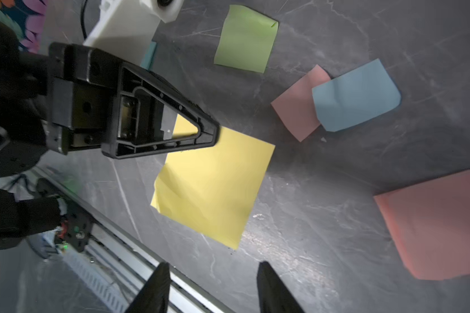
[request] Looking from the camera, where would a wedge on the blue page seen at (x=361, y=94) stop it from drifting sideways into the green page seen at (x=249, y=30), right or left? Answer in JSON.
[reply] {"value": "left"}
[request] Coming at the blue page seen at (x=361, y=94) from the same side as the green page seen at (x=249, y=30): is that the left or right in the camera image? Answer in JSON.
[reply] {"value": "left"}
